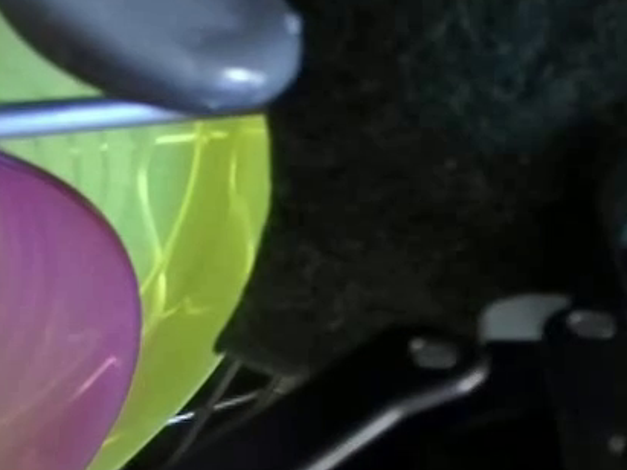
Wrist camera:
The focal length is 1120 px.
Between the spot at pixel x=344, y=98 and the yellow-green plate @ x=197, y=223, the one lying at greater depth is the yellow-green plate @ x=197, y=223.
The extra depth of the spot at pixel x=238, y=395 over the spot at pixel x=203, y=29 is 0.34 m.
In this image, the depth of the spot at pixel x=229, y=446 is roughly 0.11 m.
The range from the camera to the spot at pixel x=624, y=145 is 0.15 m.
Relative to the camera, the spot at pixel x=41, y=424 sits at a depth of 0.25 m.
